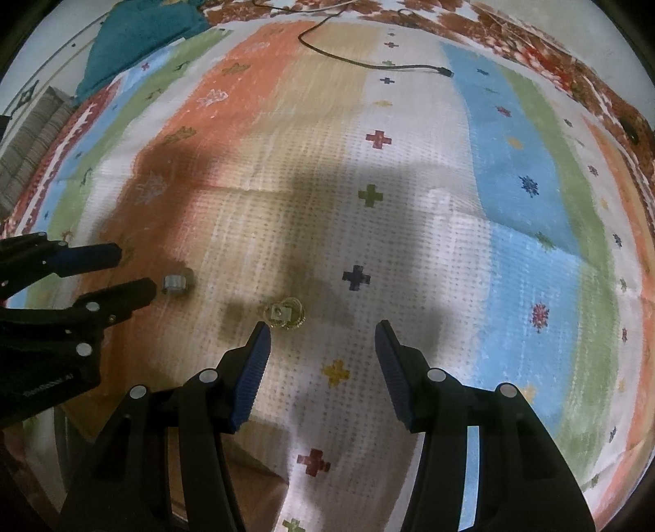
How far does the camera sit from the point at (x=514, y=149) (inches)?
7 in.
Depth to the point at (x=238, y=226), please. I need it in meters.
0.16 m.
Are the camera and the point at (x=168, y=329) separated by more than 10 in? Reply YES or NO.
NO.
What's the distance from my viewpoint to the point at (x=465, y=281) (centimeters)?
14 cm.
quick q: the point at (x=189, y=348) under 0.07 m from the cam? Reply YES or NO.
NO.
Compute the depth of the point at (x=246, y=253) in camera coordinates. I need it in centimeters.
16 cm.
